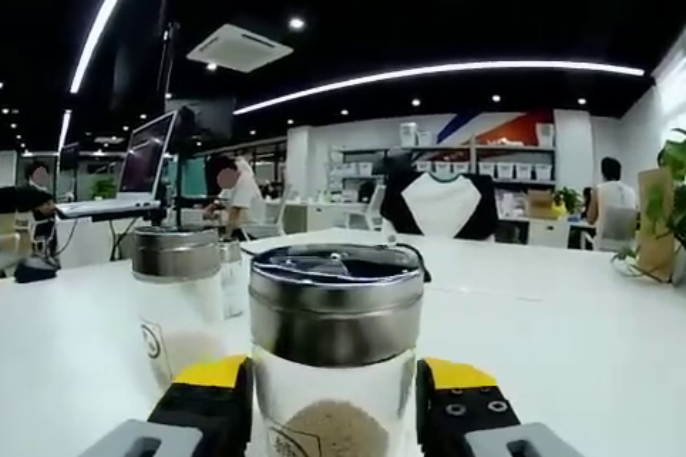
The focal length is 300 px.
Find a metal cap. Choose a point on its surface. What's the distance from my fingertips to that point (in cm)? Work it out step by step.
Where the fingertips would meet: at (359, 347), depth: about 12.8 cm
Metal cap: at (332, 305), depth: about 6.9 cm
Forward = object depth - fingertip depth = 6.9 - 12.8 = -5.9 cm
Right of the fingertips: about -1.2 cm
Down from the fingertips: about -3.7 cm
Straight-line distance = sqrt(forward^2 + right^2 + down^2) = sqrt((-5.9)^2 + (-1.2)^2 + (-3.7)^2) = 7.1 cm
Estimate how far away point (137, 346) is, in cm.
22.1
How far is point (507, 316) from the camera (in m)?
0.317
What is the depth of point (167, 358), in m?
0.134
